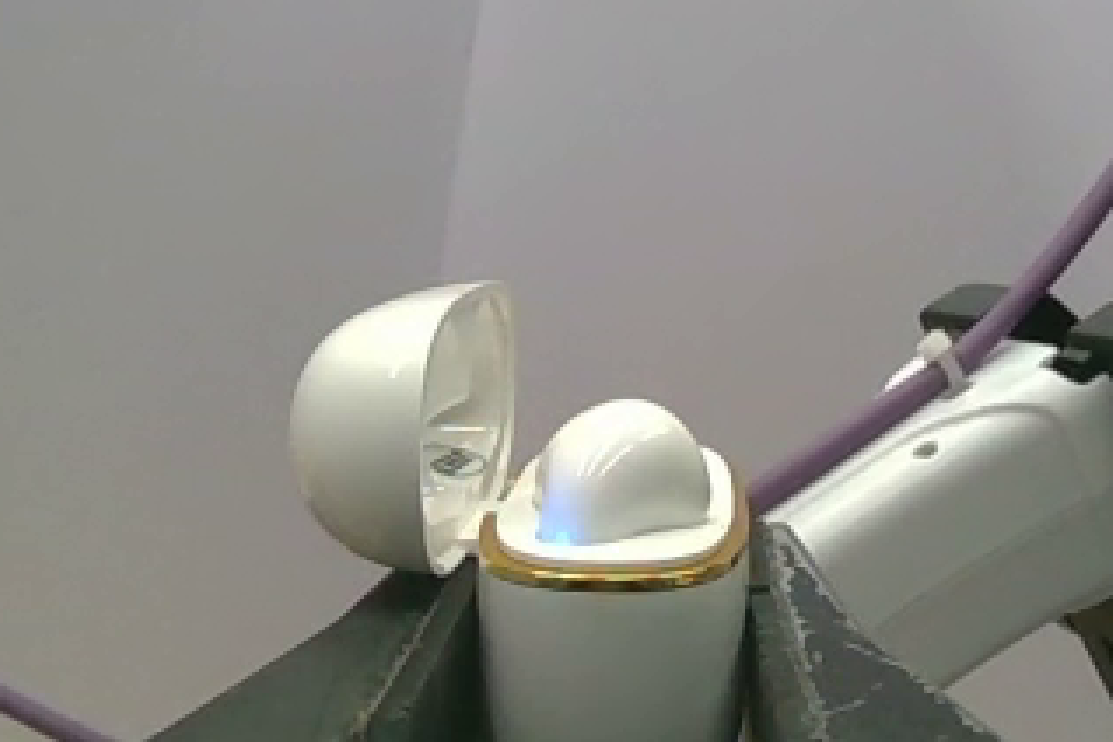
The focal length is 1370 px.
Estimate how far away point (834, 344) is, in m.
0.899
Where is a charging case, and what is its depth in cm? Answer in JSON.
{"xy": [617, 540], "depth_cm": 10.7}
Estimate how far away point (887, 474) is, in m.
0.295
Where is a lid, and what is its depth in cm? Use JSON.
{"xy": [400, 432], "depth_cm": 10.5}
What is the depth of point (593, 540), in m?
0.107
